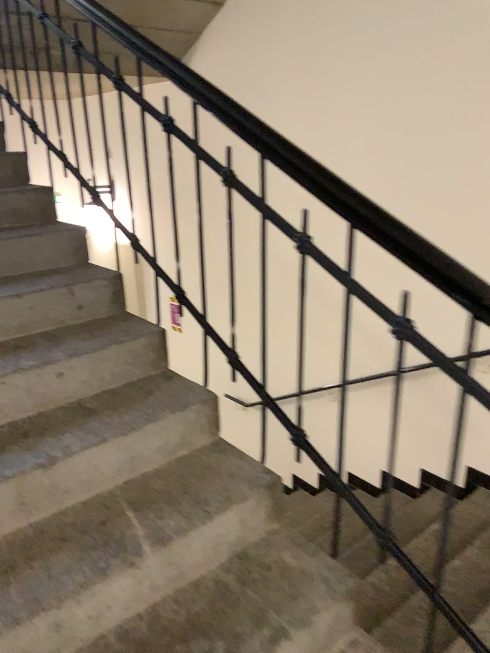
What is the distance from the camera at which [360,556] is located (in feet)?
9.08

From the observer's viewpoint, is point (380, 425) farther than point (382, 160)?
Yes

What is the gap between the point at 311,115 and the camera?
3607 mm

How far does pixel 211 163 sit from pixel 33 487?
0.97 m

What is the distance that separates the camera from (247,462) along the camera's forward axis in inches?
63.3

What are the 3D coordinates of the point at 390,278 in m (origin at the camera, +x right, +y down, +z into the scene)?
(0.94, -0.27, 3.46)

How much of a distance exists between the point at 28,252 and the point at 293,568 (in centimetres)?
155

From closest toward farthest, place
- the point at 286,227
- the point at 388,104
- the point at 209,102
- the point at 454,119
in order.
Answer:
the point at 286,227 → the point at 209,102 → the point at 454,119 → the point at 388,104

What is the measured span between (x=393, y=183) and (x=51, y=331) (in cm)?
224

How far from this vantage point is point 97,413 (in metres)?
1.63

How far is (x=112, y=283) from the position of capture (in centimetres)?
212

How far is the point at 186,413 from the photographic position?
1.68 metres

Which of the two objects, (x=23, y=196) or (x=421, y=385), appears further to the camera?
(x=421, y=385)

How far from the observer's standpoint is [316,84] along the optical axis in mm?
3529

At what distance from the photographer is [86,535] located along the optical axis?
133 cm

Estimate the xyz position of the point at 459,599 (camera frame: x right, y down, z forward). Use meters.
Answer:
(0.91, 1.18, 2.27)

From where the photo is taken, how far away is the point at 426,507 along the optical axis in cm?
330

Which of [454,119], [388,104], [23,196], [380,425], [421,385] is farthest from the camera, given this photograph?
[380,425]

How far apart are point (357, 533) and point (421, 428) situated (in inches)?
32.4

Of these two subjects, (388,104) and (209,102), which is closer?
(209,102)

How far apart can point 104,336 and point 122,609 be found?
87 cm

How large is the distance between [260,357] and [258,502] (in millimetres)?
428

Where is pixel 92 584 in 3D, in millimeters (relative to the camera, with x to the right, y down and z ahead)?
(-351, 612, 1243)
